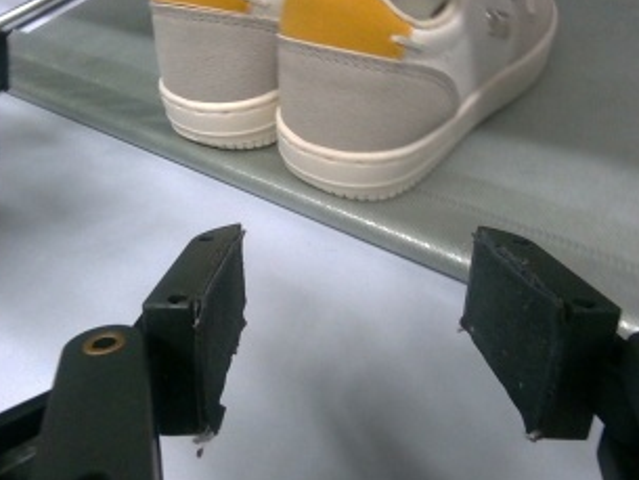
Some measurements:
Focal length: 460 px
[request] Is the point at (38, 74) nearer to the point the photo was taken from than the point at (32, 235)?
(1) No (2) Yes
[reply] 1
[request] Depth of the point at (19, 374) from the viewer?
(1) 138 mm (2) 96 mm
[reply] 1
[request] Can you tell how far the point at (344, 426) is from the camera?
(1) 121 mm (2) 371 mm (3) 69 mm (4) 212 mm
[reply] 1
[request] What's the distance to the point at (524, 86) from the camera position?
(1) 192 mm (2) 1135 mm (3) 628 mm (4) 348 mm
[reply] 1
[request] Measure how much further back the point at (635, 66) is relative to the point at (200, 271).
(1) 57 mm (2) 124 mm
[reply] 2
